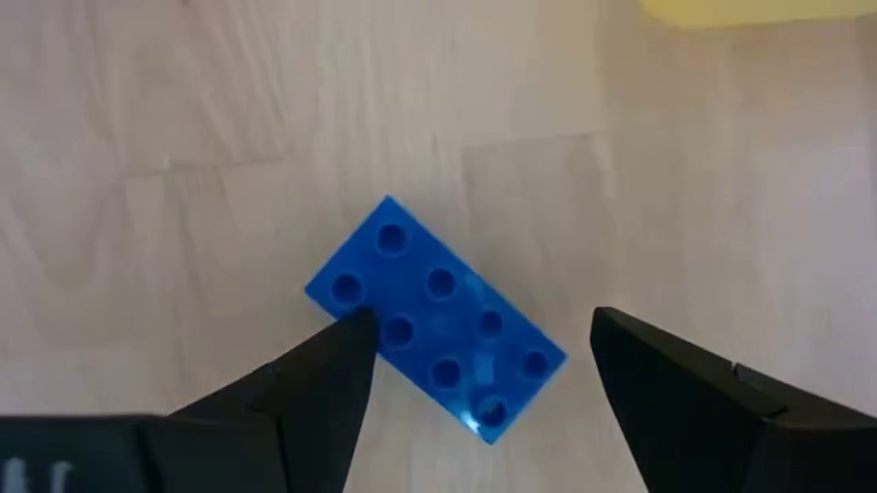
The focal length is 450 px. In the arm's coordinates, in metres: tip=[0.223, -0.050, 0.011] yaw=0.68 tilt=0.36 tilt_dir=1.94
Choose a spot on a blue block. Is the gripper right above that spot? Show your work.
Blue block: at (436, 318)
Where the gripper would land: (482, 324)
Error right in the image ≈ -0.012 m
Error up in the image ≈ 0.002 m
Image right, in the arm's axes = (cos(yaw), sin(yaw)) = (cos(0.68), sin(0.68)) = (0.778, 0.629)
Image up, in the arm's axes = (-sin(yaw), cos(yaw)) = (-0.629, 0.778)
Move = error right × image right + error up × image up = -0.012 × (0.778, 0.629) + 0.002 × (-0.629, 0.778) = (-0.011, -0.006) m
Target = tip + move = (0.223, -0.050) + (-0.011, -0.006) = (0.212, -0.056) m
Length of the move = √((-0.011)² + (-0.006)²) = 0.013 m
Lined up (within 0.02 m)? 0.013 < 0.02, so yes
